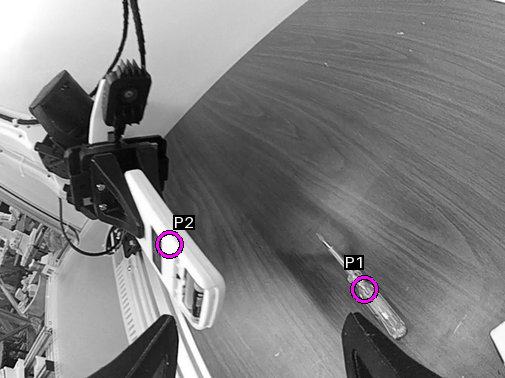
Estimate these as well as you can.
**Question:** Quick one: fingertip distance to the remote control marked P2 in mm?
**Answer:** Distance is 83 mm.

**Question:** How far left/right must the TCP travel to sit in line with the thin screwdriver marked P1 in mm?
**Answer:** 91 mm to the right to line up with the thin screwdriver marked P1.

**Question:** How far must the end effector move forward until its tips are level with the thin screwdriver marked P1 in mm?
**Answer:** 91 mm ahead.

